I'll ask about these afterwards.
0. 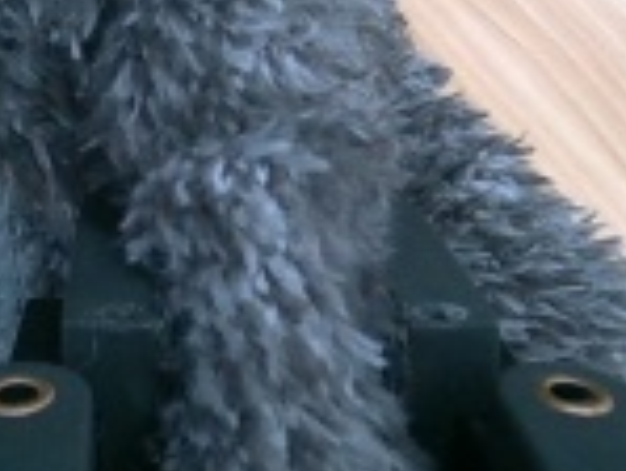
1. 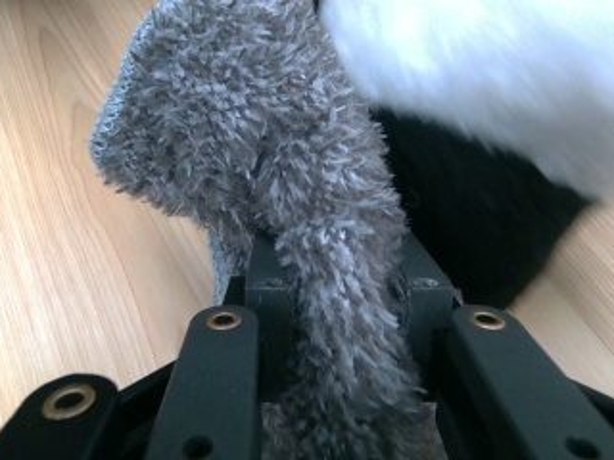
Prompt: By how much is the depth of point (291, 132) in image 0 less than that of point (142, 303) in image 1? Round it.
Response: 0.08 meters

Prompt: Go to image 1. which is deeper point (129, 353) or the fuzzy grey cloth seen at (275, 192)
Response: point (129, 353)

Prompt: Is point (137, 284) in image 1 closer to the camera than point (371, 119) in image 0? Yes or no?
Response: no

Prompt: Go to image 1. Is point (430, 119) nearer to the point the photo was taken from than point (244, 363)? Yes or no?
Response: no

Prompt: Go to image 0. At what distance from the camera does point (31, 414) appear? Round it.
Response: 0.07 meters

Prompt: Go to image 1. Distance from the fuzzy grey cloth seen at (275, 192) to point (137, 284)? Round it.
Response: 0.10 meters

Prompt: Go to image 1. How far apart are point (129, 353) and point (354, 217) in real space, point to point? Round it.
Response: 0.12 meters

